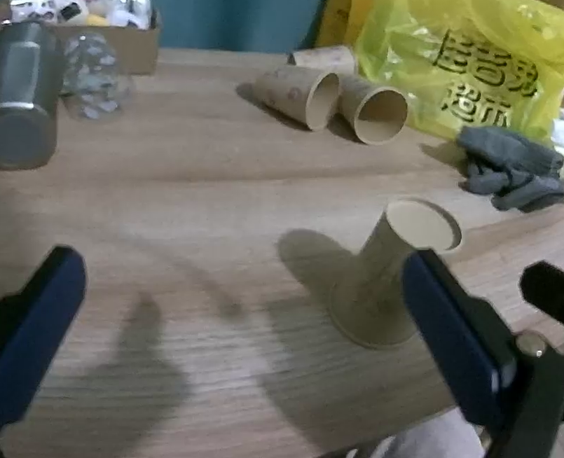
<question>How far back from the lens is the cup seen at (x=390, y=281)?</question>
<answer>Maybe 24.7 cm.</answer>
<question>Tell me how far it is between the cup seen at (x=390, y=281) and the desk seen at (x=173, y=190).</question>
<answer>Close to 19.5 cm.</answer>
<question>How much distance separates the camera from the spot at pixel (x=309, y=333)?</question>
<answer>It's roughly 27.3 cm from the lens.</answer>
<question>What's the as-the-crow-flies distance from the spot at pixel (x=361, y=1) to the spot at pixel (x=492, y=428)?</question>
<answer>About 61.5 cm apart.</answer>
<question>Estimate how far from the lens the desk seen at (x=173, y=190) is.</question>
<answer>I'd say 35.0 cm.</answer>
<question>Need the farther of the spot at pixel (x=201, y=352) and the spot at pixel (x=361, y=1) from the camera.</question>
<answer>That's the spot at pixel (x=361, y=1).</answer>
